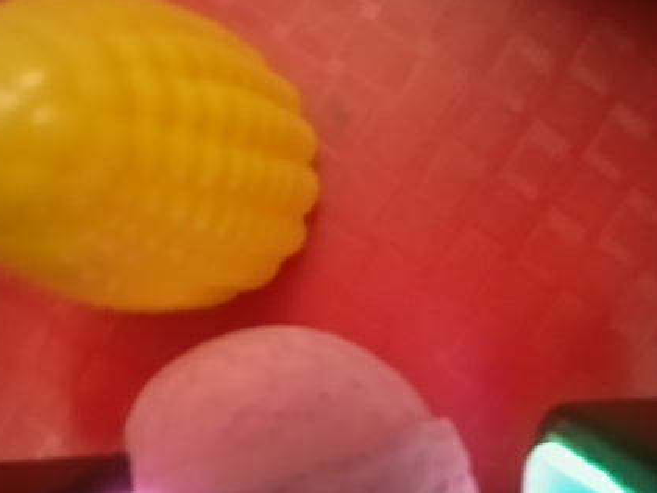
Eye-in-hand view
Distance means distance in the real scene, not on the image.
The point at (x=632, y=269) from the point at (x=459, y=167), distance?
28 mm

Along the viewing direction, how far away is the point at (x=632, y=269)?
69 mm

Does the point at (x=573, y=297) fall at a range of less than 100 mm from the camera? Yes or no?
Yes

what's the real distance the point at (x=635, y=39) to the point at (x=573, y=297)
36 mm

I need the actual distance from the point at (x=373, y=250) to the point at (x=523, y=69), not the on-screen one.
32 mm

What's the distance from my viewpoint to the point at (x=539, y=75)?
69 mm

